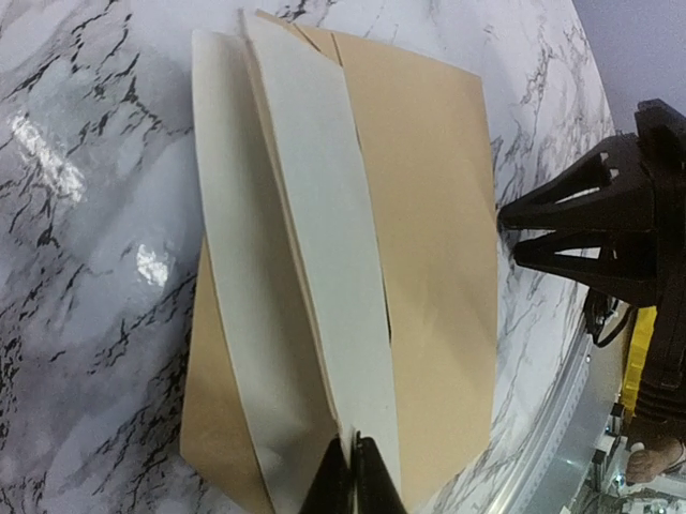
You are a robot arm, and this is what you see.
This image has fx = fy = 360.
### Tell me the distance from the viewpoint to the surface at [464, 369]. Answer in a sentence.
That's 171 millimetres.

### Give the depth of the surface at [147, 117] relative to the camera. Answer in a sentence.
I'd estimate 78 millimetres.

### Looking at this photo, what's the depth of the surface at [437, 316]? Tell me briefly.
152 millimetres or so.

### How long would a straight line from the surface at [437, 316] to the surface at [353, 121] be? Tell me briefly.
Roughly 88 millimetres in a straight line.

